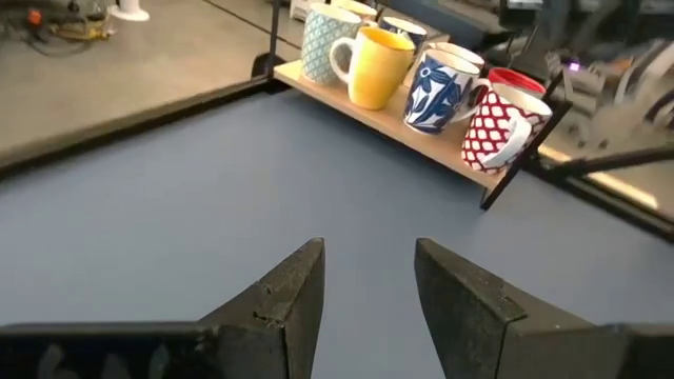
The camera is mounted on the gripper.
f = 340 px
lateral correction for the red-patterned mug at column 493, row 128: Right
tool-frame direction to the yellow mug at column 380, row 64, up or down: Up
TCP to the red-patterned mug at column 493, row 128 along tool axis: 33.4 centimetres
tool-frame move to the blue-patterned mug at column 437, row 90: 12.3 centimetres right / 2.8 centimetres up / 39.4 centimetres forward
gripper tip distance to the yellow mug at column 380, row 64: 42.5 centimetres
